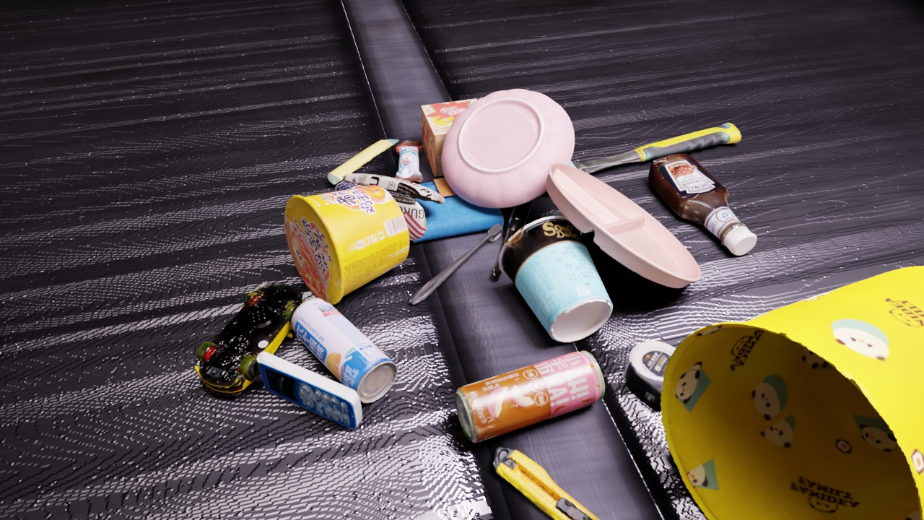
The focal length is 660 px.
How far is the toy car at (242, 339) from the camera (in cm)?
75.6
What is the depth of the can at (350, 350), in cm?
73.4
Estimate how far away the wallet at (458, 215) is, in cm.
94.0
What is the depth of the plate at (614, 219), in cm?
82.5
